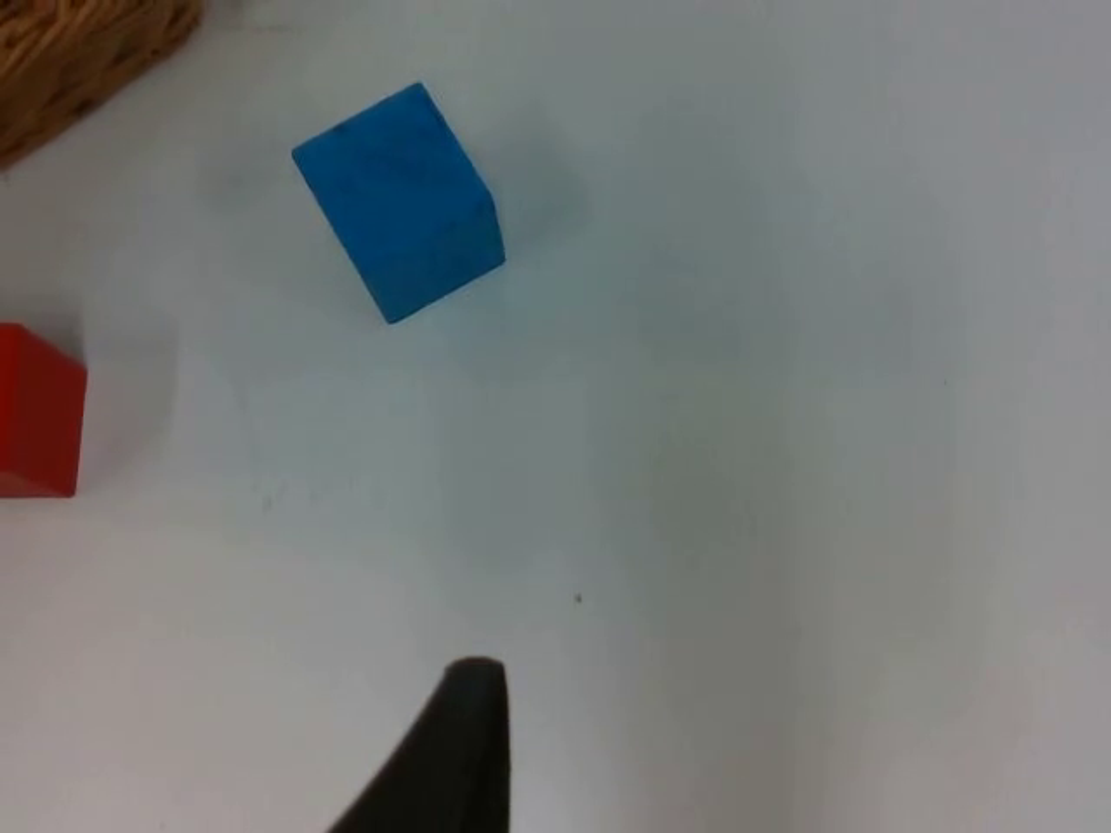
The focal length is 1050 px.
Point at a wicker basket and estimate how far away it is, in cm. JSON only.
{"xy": [72, 52], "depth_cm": 36.2}
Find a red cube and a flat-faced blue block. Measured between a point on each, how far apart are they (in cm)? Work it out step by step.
Red cube: pixel (44, 380), depth ≈ 35.3 cm
Flat-faced blue block: pixel (407, 203), depth ≈ 34.4 cm
Offset across the image ≈ 13.4 cm
Depth offset = 35.3 - 34.4 = 0.9 cm
Total distance = √(offset across the image² + depth offset²) = √(13.4² + 0.9²) = 13.4 cm
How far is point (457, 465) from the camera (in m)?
0.370
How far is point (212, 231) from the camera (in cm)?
39.7
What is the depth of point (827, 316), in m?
0.380
